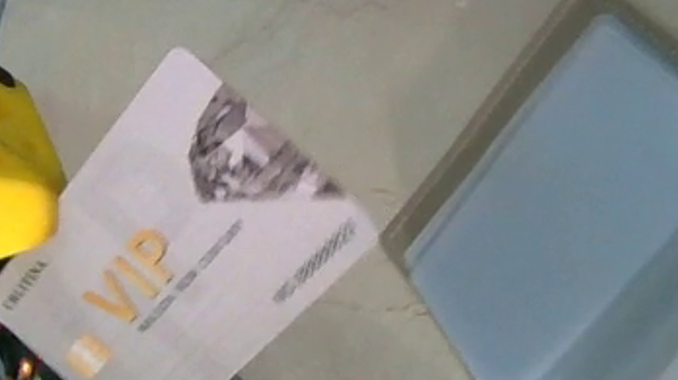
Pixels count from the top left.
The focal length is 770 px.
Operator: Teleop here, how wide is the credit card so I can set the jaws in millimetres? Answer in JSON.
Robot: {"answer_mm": 53}
